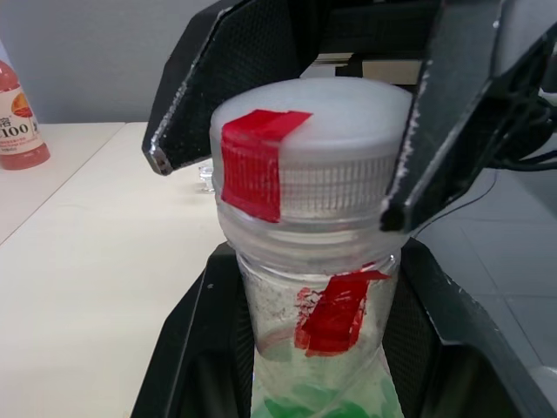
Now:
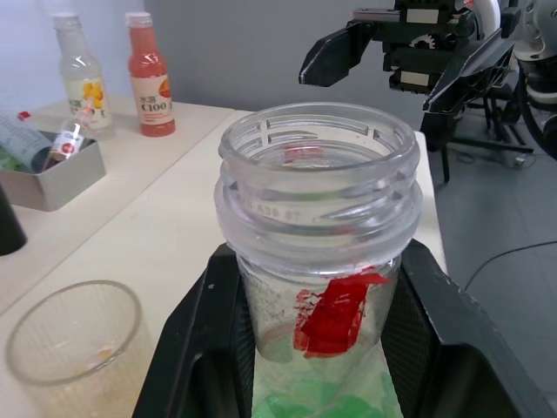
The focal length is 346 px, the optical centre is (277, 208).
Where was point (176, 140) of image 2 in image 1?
[52, 169]
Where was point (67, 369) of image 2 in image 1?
out of view
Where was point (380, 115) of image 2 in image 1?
moved
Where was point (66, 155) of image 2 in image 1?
out of view
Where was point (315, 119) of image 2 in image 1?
moved
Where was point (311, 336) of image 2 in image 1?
on the gripper
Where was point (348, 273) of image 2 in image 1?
moved
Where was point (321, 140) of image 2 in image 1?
moved
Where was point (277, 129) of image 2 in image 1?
moved
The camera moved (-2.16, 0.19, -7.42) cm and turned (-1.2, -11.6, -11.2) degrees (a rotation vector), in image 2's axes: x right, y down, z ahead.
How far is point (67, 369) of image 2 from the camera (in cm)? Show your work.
In image 1: out of view, so can't triangulate
Depth: about 20.9 cm
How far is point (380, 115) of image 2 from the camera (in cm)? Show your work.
In image 1: it moved, so can't triangulate
Depth: about 7.1 cm
